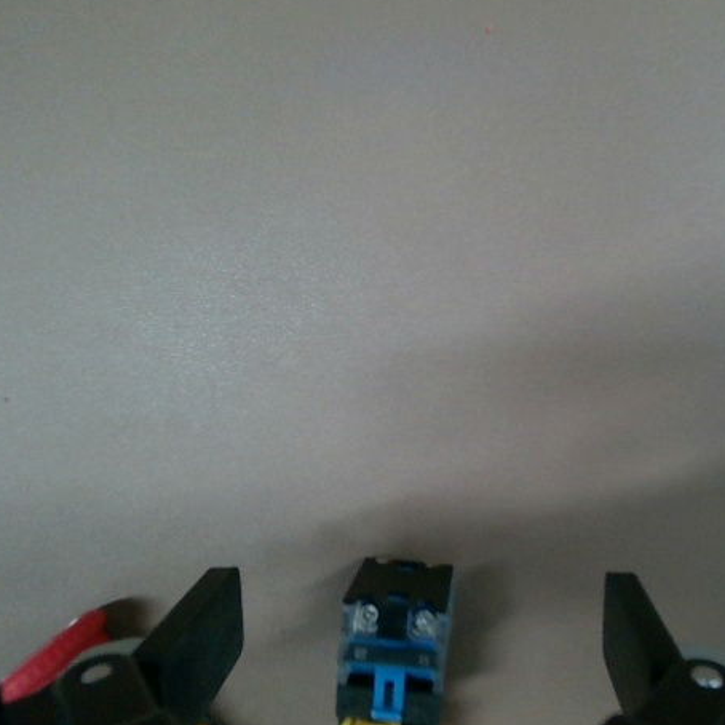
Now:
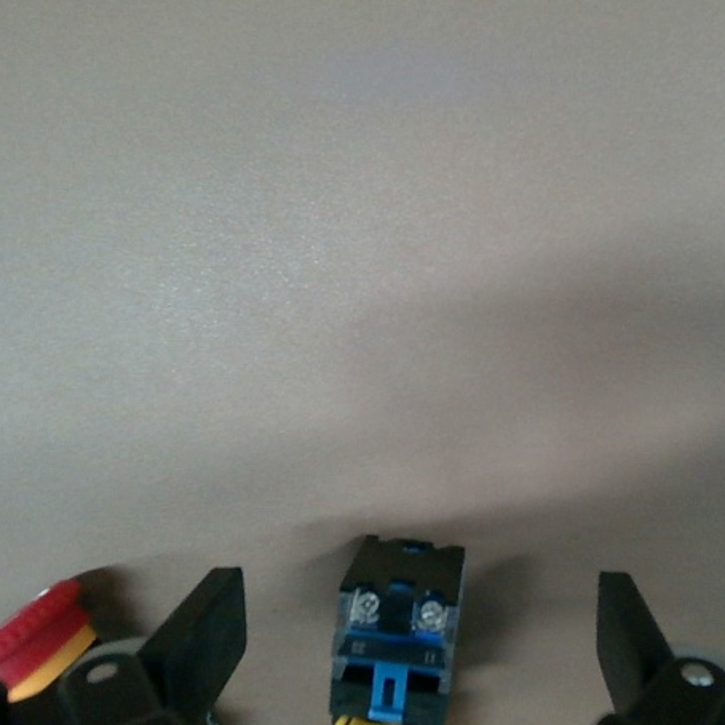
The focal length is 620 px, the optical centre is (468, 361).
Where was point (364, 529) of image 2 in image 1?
[364, 552]
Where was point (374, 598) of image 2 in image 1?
[373, 609]
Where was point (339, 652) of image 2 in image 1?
[343, 658]
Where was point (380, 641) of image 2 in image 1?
[380, 646]
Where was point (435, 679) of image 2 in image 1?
[429, 680]
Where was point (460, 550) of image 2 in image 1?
[449, 567]
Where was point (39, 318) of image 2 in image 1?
[71, 374]
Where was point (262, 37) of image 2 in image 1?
[266, 128]
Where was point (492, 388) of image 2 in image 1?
[473, 422]
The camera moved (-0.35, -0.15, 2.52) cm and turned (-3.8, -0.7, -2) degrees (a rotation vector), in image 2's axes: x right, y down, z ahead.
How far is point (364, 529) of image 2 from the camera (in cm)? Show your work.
Match in image 1: (364, 552)
Lens distortion: small
Without the rotation = (364, 552) rotated by (3.8, 0.7, 2) degrees = (368, 504)
Disparity in y = 504 - 529 = -25 px
Pixels from centre = 504 - 361 = 143 px
Depth = (focal length · move down - pixels from centre · move ahead) / disparity = (620 · (-0.15) - 143 · 2.52) / (-25) = (-93 - 360.36) / (-25) = -453.36 / (-25) = 18.1 cm
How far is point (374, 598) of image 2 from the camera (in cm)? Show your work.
Match in image 1: (373, 609)
Lens distortion: small
Without the rotation = (373, 609) rotated by (3.8, 0.7, 2) degrees = (375, 559)
Disparity in y = 559 - 598 = -39 px
Pixels from centre = 559 - 361 = 198 px
Depth = (focal length · move down - pixels from centre · move ahead) / disparity = (620 · (-0.15) - 198 · 2.52) / (-39) = (-93 - 498.96) / (-39) = -591.96 / (-39) = 15.2 cm
